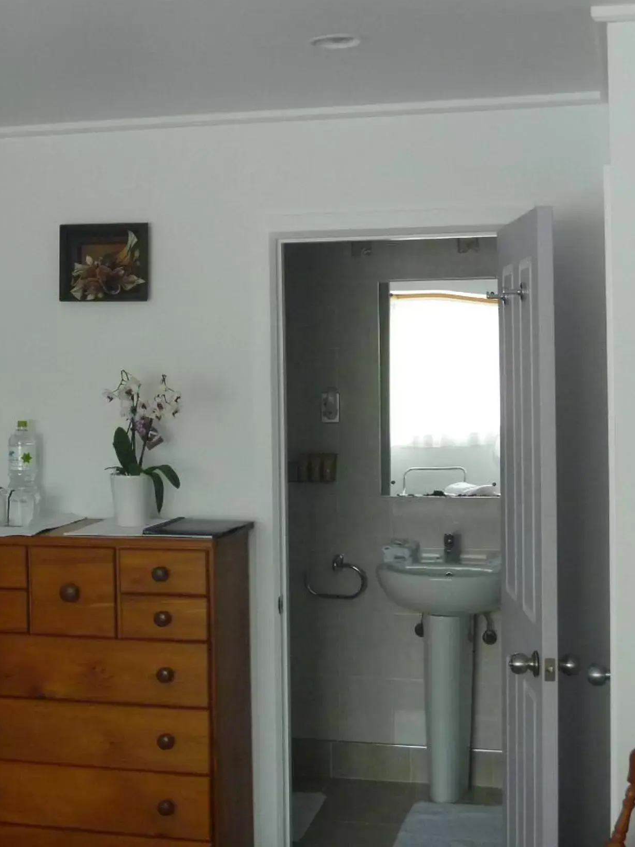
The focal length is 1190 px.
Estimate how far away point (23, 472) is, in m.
3.67
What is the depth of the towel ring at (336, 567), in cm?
457.0
